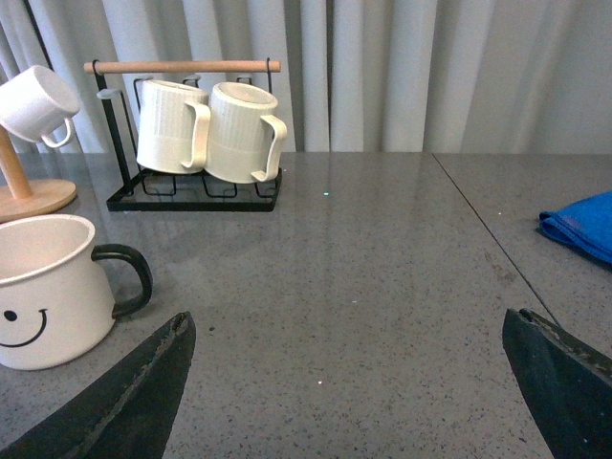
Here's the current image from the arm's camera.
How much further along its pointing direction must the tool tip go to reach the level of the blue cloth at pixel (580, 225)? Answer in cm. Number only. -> 29.3
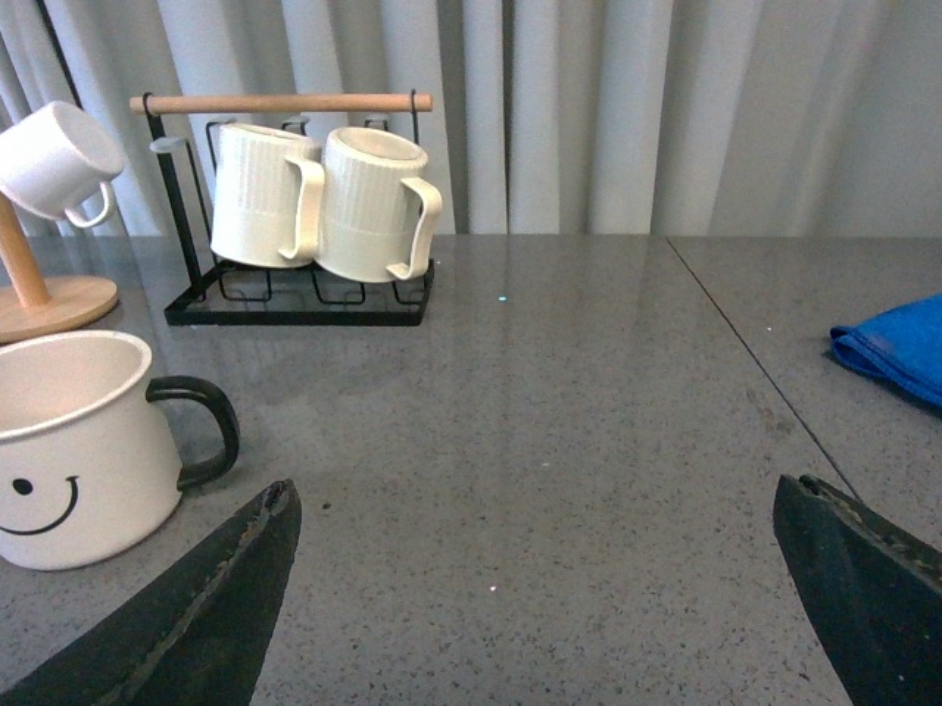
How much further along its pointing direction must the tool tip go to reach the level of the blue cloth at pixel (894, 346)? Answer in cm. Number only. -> 29.4
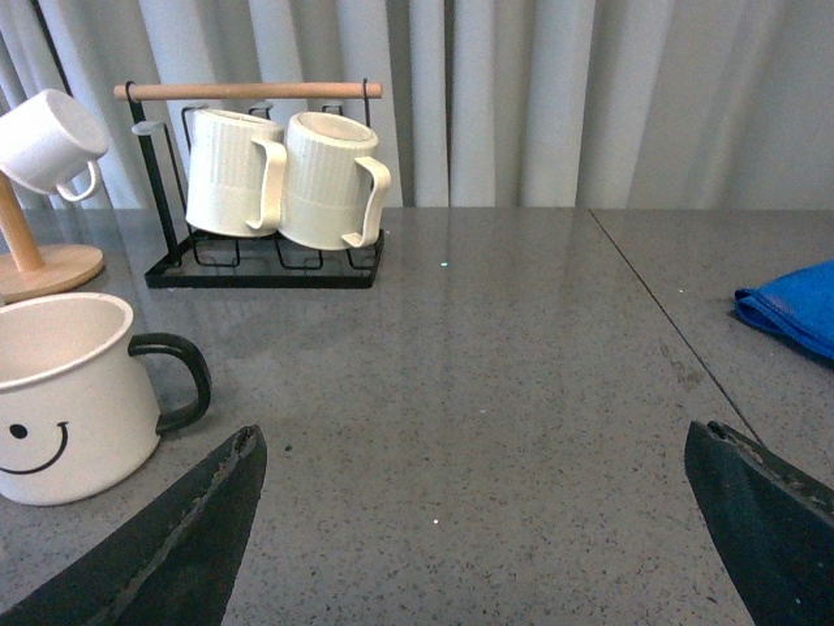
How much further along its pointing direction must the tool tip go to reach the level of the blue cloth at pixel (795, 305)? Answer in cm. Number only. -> 29.5
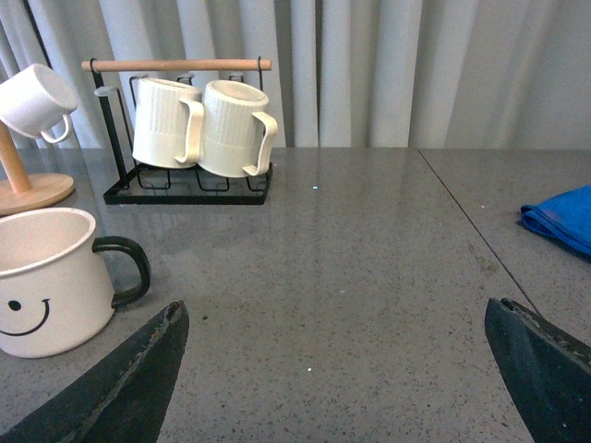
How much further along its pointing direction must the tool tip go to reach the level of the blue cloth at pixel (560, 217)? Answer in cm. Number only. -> 29.4
